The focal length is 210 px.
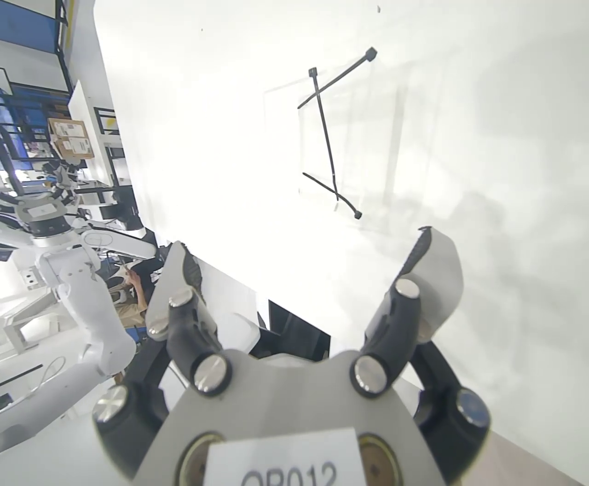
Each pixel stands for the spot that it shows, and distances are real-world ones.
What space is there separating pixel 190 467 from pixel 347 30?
0.789 feet

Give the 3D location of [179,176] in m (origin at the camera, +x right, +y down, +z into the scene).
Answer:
(-0.275, -0.110, 0.432)

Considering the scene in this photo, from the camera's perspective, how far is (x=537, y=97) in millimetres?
104

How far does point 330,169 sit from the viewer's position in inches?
7.72

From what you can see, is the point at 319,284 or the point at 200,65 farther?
the point at 200,65

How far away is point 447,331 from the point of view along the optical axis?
156mm

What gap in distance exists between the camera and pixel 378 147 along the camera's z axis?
0.162 m

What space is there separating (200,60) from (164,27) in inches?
4.47

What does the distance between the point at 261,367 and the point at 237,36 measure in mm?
316

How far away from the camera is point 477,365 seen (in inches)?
5.79

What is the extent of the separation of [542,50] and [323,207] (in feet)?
0.538

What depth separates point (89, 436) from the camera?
0.336m

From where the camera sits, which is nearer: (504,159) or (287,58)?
(504,159)

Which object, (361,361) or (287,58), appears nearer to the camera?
(361,361)

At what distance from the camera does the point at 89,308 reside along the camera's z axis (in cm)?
56.8

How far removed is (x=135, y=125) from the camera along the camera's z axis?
502 mm

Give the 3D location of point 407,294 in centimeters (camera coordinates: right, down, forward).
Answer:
(3.6, 2.4, 7.5)
